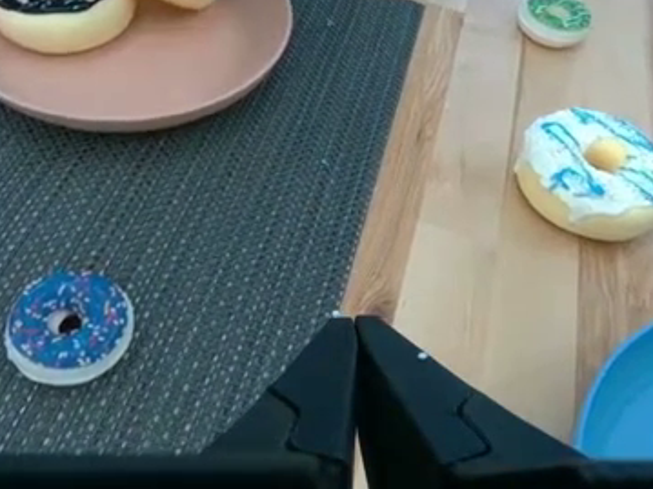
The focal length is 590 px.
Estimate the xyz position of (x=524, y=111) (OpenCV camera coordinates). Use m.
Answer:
(0.124, -0.083, 0.374)

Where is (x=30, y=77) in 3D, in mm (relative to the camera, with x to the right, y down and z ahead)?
(-161, -91, 312)

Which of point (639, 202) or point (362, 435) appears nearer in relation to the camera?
point (362, 435)

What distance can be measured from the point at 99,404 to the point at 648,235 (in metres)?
0.293

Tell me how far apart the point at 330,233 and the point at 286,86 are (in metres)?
0.109

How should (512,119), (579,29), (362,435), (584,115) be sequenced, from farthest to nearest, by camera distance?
(579,29) > (512,119) > (584,115) > (362,435)

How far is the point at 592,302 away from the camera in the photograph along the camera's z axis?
0.297 m

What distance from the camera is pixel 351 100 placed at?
35.3 cm

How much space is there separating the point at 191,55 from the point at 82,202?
0.388 feet

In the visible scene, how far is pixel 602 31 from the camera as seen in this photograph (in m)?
0.439

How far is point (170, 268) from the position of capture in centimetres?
27.0

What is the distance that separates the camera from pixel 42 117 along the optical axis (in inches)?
11.07

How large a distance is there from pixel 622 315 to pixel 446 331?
0.308 ft

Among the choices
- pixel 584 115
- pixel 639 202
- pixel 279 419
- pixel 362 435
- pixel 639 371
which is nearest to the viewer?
pixel 279 419

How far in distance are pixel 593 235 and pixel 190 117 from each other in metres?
0.215

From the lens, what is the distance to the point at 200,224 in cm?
28.7

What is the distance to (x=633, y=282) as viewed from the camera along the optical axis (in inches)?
12.13

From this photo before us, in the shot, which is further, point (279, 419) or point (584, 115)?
point (584, 115)

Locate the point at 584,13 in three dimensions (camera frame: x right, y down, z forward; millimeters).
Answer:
(182, -163, 419)

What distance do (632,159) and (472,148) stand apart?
8.4 centimetres

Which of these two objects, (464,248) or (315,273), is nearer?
(315,273)

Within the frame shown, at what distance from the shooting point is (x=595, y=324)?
0.953 ft

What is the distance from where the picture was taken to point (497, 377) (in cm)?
26.6
